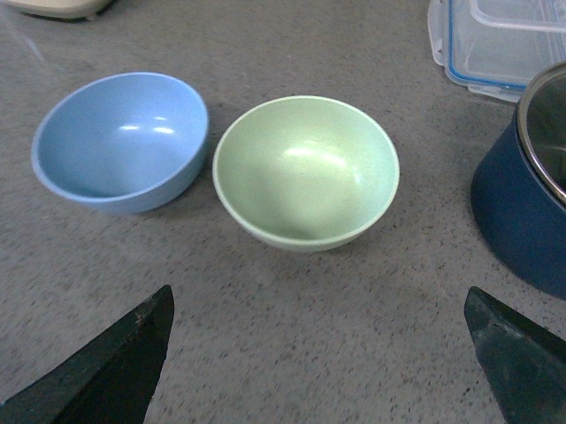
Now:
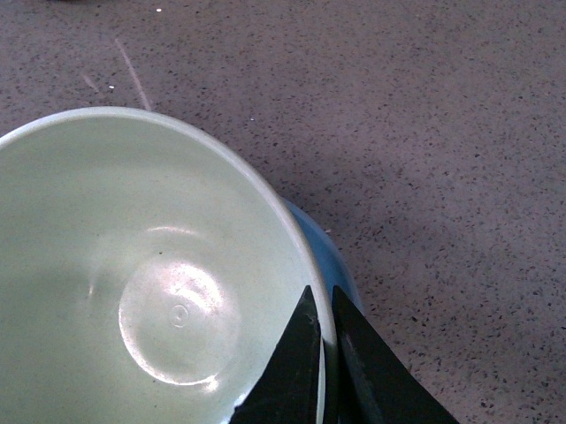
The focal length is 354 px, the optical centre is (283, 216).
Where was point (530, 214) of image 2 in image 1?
hidden
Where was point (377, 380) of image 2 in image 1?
on the gripper
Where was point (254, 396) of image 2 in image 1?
on the gripper
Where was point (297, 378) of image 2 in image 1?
on the gripper
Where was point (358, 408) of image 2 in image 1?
on the gripper
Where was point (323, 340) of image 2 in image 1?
on the gripper
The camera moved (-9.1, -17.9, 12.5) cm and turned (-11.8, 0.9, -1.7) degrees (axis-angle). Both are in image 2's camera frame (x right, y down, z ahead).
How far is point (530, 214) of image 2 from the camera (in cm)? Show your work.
In image 1: hidden, so can't triangulate
Depth by eye ≈ 20.4 cm
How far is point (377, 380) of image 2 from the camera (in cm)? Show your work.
In image 1: it moves with the camera, so can't triangulate
Depth by eye ≈ 6.5 cm
